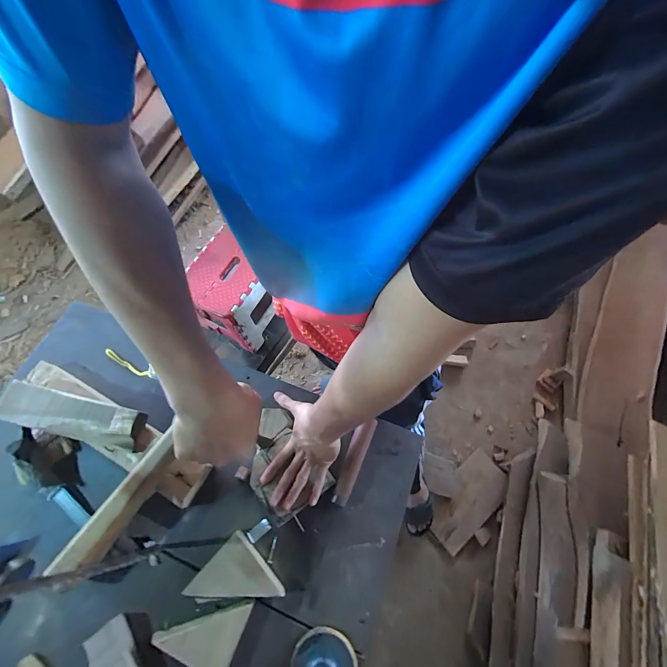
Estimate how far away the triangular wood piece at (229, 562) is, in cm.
46.2
